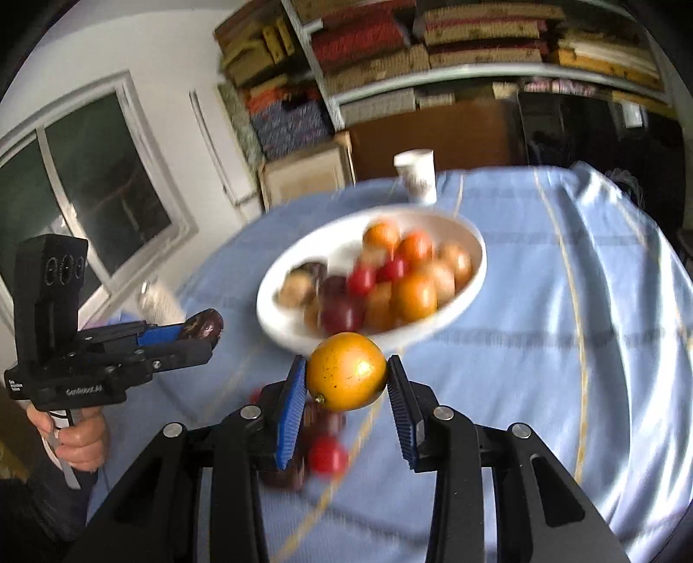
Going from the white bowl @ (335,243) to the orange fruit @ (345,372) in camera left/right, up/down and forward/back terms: 1.7 centimeters to the right, 10.8 centimeters down and 28.1 centimeters back.
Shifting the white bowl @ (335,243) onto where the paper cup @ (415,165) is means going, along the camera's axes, 13.2 centimeters to the right, 14.6 centimeters up and 2.2 centimeters forward.
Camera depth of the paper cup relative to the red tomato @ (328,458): farther.
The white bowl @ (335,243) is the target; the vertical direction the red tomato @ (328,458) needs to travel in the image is up.
